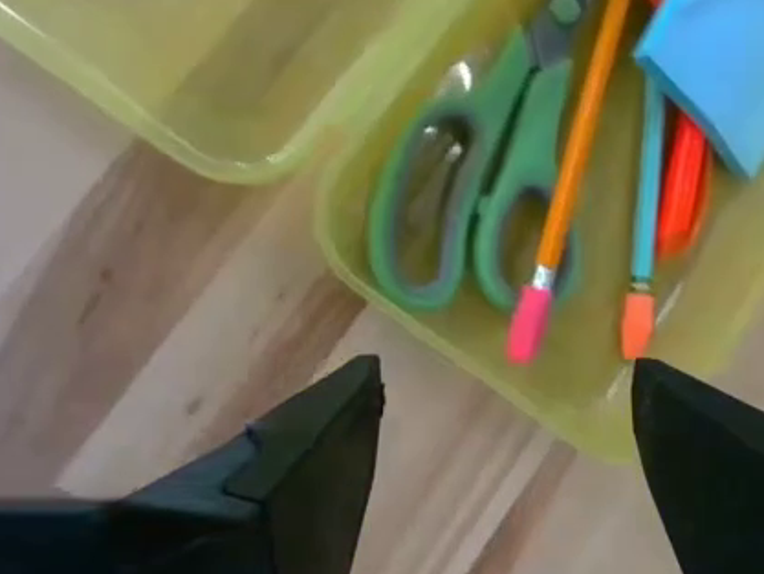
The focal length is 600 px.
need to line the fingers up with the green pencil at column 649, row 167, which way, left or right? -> right
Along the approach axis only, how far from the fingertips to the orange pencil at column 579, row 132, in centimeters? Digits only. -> 11.7
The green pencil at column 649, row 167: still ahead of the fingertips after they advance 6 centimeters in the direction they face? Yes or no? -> Yes.
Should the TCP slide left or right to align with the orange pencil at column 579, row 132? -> right
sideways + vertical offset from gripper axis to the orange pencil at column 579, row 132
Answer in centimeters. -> 3.0 right; 3.4 up
